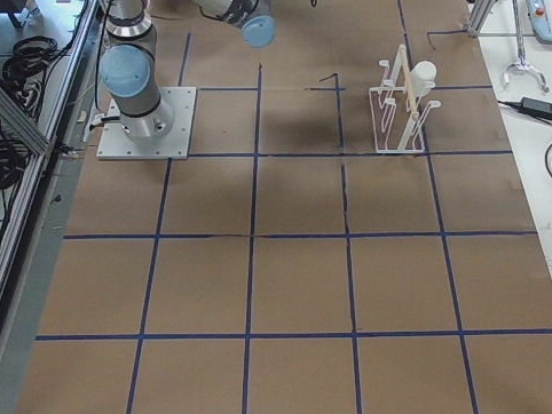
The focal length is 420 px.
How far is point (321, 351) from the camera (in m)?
0.93
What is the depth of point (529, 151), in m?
1.27
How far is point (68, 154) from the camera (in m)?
2.15
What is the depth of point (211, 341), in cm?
93.8
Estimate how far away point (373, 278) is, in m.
1.01
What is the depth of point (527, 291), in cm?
98.4
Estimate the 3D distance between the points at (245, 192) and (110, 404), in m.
0.56
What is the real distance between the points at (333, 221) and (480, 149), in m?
0.47
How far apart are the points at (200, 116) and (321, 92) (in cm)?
37.0
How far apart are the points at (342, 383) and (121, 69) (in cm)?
88.2
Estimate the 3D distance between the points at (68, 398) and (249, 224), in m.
0.53
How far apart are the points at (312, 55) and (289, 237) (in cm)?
62.6
